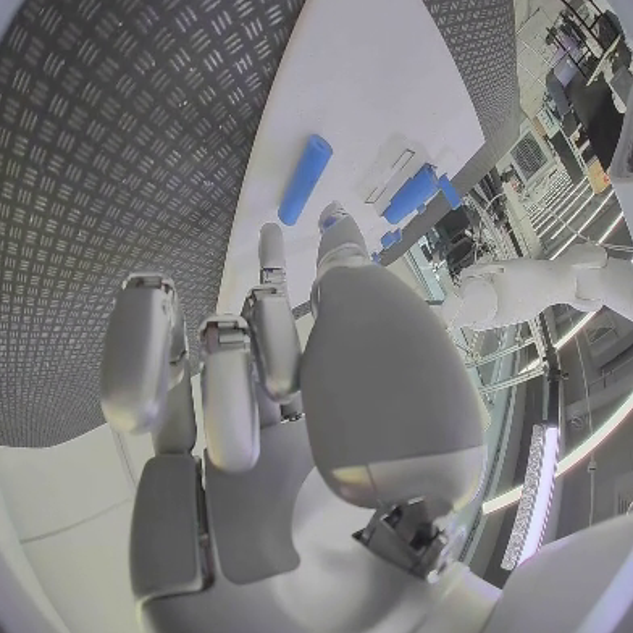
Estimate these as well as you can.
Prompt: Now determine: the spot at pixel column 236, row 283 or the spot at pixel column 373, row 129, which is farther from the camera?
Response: the spot at pixel column 236, row 283

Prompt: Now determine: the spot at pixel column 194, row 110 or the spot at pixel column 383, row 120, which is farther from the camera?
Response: the spot at pixel column 383, row 120

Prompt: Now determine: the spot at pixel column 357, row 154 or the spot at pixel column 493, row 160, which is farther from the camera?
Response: the spot at pixel column 493, row 160

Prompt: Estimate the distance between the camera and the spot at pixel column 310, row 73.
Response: 0.071 m

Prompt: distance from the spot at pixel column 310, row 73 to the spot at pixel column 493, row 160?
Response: 0.619 m

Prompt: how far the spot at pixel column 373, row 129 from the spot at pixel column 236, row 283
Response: 0.161 m

